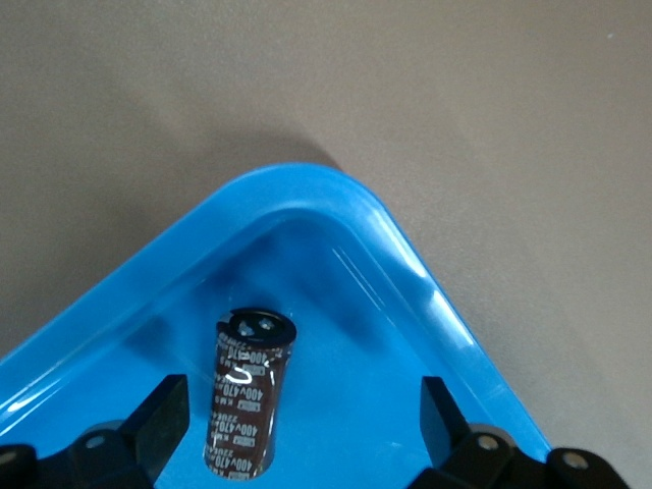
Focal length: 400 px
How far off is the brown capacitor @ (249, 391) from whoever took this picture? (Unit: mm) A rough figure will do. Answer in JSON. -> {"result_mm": 141}
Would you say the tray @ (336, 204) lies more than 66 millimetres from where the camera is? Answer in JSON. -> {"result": true}
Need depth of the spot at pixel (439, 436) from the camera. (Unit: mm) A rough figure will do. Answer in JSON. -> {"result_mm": 123}
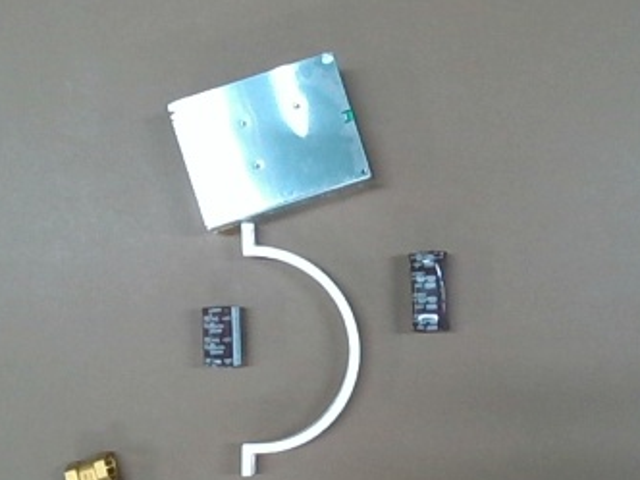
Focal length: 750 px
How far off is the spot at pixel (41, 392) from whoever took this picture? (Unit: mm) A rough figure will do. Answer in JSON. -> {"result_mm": 596}
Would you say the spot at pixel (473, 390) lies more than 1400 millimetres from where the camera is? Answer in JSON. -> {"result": false}
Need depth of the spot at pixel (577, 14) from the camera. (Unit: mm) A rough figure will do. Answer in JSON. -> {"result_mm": 609}
